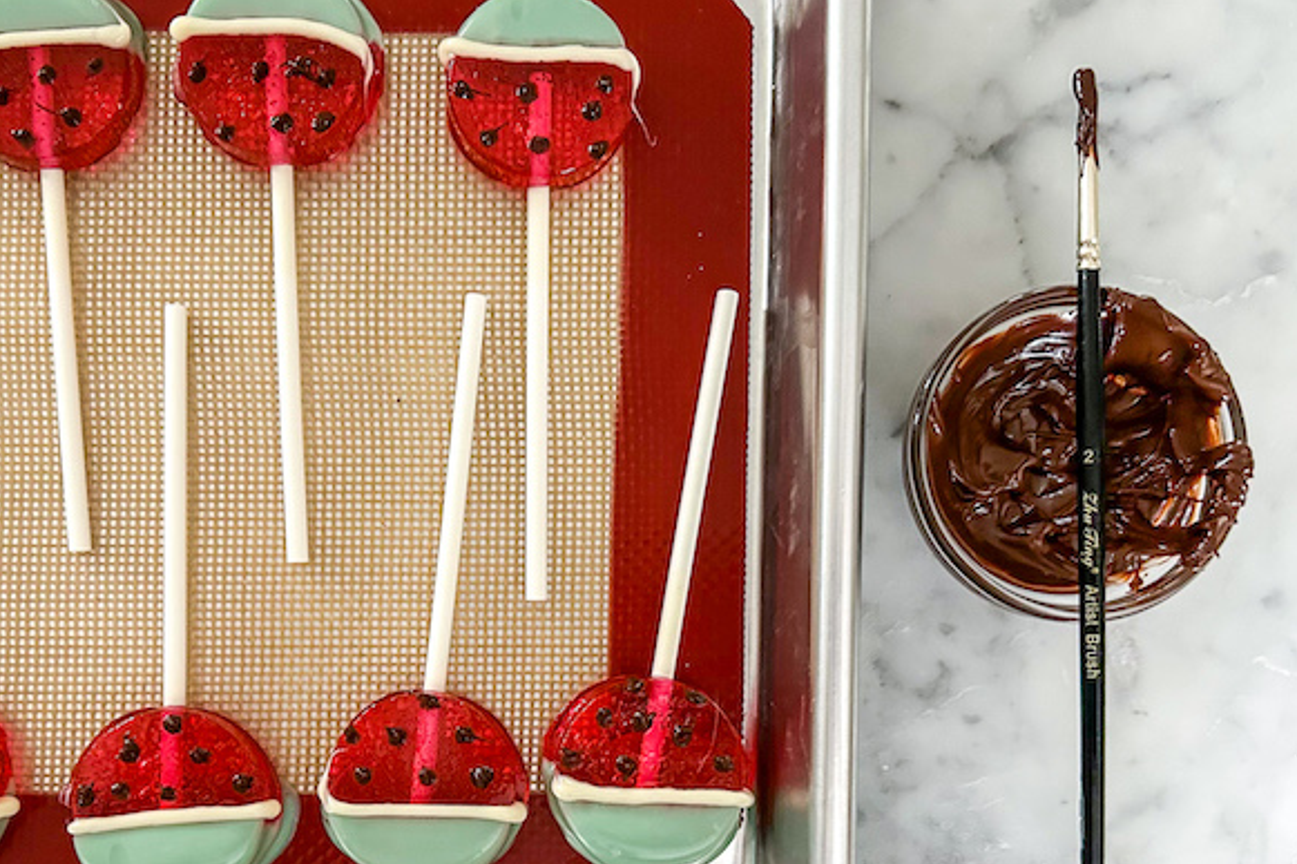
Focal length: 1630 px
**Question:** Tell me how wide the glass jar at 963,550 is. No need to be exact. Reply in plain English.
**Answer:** Close to 6 cm.

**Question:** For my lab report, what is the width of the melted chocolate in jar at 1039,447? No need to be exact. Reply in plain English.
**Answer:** I'd estimate 6 cm.

